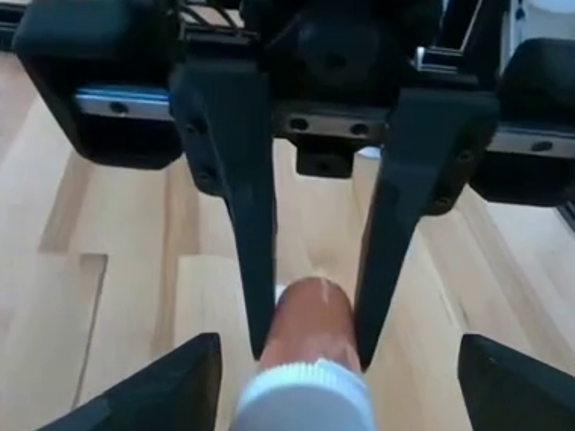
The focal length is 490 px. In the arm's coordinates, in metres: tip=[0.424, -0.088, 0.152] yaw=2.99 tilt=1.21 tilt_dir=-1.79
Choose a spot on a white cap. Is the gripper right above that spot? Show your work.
White cap: at (301, 428)
Spot straight below the gripper: (343, 354)
Error right in the picture ≈ -0.011 m
Error up in the picture ≈ -0.026 m
Picture right, in the arm's axes = (cos(yaw), sin(yaw)) = (cos(2.99), sin(2.99)) = (-0.989, 0.151)
Picture up, in the arm's axes = (-sin(yaw), cos(yaw)) = (-0.151, -0.989)
Move = error right × picture right + error up × picture up = -0.011 × (-0.989, 0.151) + (-0.026) × (-0.151, -0.989) = (0.015, 0.024) m
Target = tip + move = (0.424, -0.088) + (0.015, 0.024) = (0.439, -0.064) m
Distance to move = √(0.015² + 0.024²) = 0.028 m
Lined up (within 0.02 m)? 0.028 ≥ 0.02, so no
